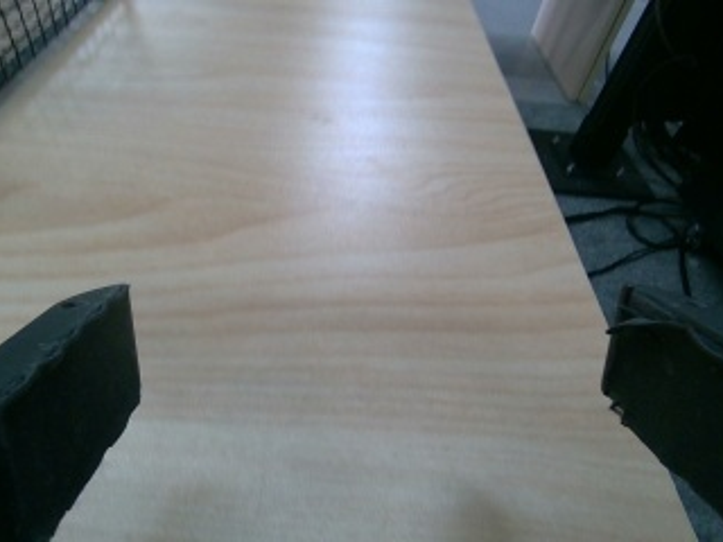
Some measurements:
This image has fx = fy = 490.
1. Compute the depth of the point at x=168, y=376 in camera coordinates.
13.0 centimetres
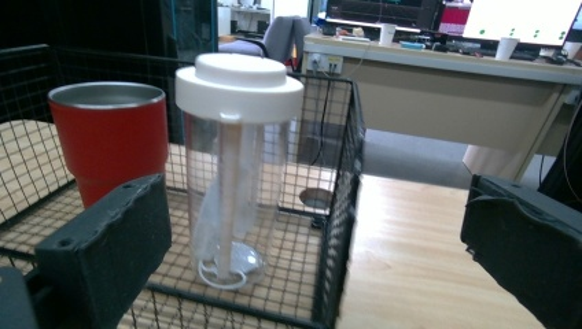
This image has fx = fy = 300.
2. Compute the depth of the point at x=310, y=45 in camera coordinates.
141.8 centimetres
